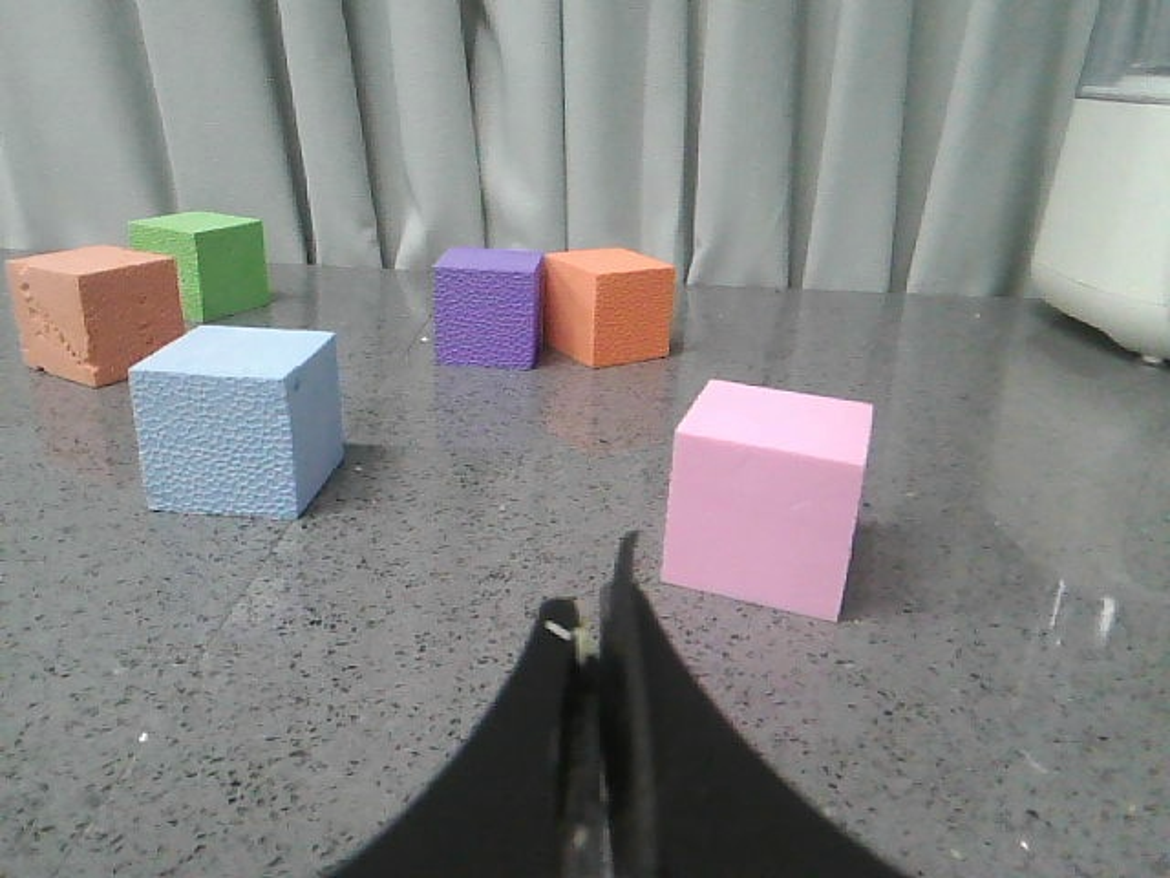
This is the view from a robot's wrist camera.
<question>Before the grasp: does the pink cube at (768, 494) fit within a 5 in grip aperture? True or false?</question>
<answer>True.</answer>
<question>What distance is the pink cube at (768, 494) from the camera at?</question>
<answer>29.8 cm.</answer>
